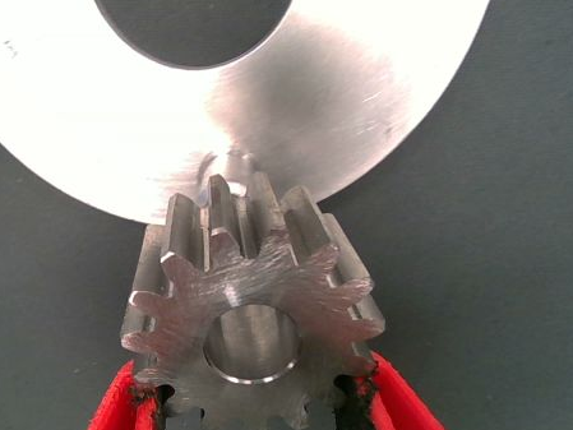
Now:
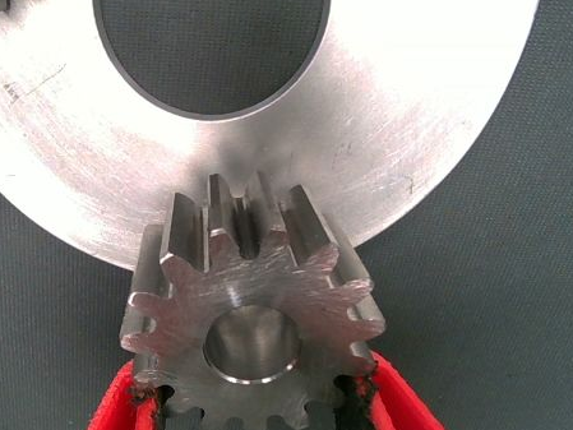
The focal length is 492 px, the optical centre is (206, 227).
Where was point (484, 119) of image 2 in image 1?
[456, 62]
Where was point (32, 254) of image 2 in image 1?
[36, 206]
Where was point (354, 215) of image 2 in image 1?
[335, 159]
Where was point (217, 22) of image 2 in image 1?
out of view
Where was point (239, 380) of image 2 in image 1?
moved
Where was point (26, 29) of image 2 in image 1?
out of view
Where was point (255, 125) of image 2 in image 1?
[240, 76]
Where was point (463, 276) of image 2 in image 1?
[446, 221]
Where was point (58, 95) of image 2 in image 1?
[54, 50]
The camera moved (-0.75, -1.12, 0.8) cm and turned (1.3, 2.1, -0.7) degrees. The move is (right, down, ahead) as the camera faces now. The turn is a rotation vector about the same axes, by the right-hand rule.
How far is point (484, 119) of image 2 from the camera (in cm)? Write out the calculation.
In image 1: (456, 62)
Lens distortion: small
Corrected for the turn = (456, 62) rotated by (-1.3, -2.1, 0.7) degrees = (434, 80)
Disparity in x = 434 - 484 = -50 px
Pixels from centre = 434 - 206 = 228 px
Depth = (focal length × move right - pixels from centre × move ahead) / disparity = (492 × (-0.75) - 228 × 0.8) / (-50) = (-369 - 182.4) / (-50) = -551.4 / (-50) = 11.0 cm
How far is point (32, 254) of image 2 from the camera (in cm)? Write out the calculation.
In image 1: (36, 206)
Lens distortion: small
Corrected for the turn = (36, 206) rotated by (-1.3, -2.1, 0.7) degrees = (16, 215)
Disparity in y = 215 - 254 = -39 px
Pixels from centre = 215 - 227 = -12 px
Depth = (focal length × move down - pixels from centre × move ahead) / disparity = (492 × (-1.12) - (-12) × 0.8) / (-39) = (-551.04 - (-9.6)) / (-39) = -541.44 / (-39) = 13.9 cm
